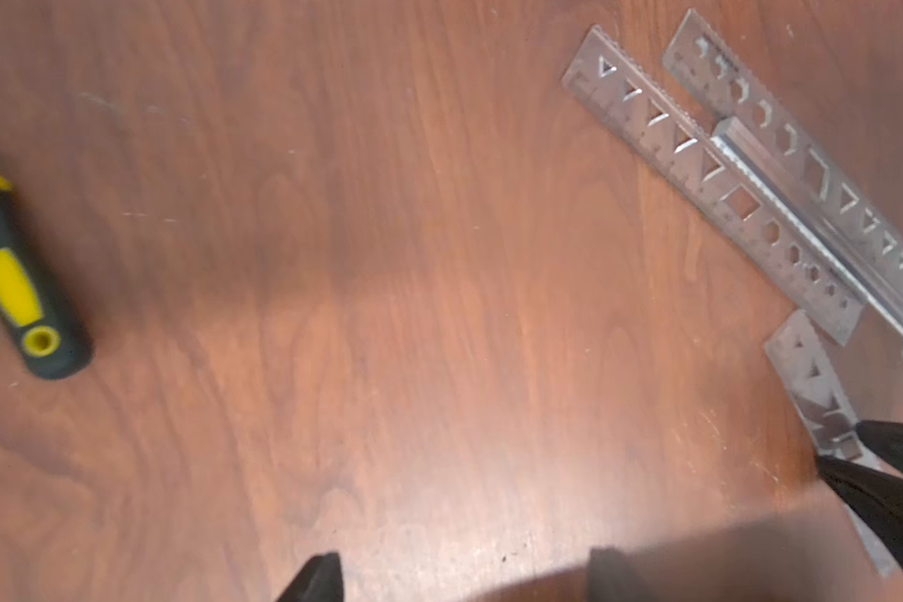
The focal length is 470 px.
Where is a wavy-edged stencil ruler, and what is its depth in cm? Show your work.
Position in the image: (697, 160)
Endpoints: (698, 208), (742, 160)
Apparent size = √((742 - 698)² + (208 - 160)²) = 65 px
True size ≈ 3.4 cm
Depth = focal length × true size / apparent size = 470 × 3.4 / 65 = 24.6 cm
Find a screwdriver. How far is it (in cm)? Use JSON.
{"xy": [41, 324], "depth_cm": 14.3}
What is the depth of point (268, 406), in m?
0.178
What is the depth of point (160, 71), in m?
0.165
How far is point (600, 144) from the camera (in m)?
0.216
